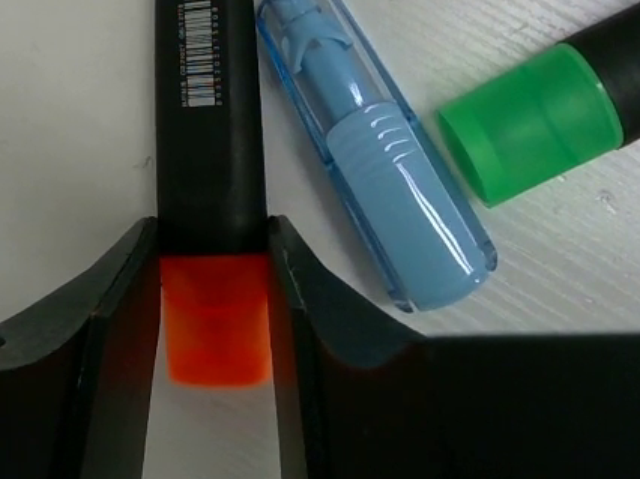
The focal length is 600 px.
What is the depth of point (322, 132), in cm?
14.1
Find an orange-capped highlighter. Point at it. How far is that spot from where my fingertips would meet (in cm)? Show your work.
Where the fingertips would meet: pixel (216, 231), depth ≈ 14.9 cm
Orange-capped highlighter: pixel (212, 203), depth ≈ 14.0 cm
Forward = object depth − fingertip depth = 14.0 − 14.9 = -0.9 cm
Right of the fingertips ≈ -0.1 cm
Down from the fingertips ≈ -0.8 cm
Total distance = √(forward² + right² + down²) = √((-0.9)² + (-0.1)² + (-0.8)²) = 1.2 cm
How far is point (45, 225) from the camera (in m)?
0.163
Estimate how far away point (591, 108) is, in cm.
12.7
